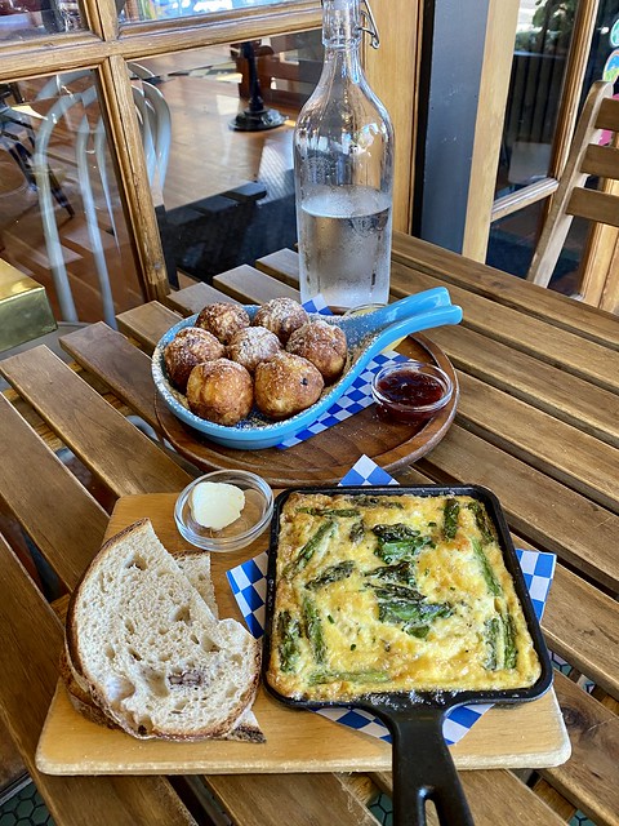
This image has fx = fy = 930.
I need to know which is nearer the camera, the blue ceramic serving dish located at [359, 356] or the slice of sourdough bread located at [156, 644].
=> the slice of sourdough bread
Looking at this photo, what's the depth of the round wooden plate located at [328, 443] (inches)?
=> approximately 26.4 inches
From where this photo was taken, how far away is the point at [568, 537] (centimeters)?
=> approximately 60.2 centimeters
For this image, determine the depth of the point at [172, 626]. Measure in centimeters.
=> approximately 52.3 centimeters
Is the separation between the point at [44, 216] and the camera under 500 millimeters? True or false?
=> false
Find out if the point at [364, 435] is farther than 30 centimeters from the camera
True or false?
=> true
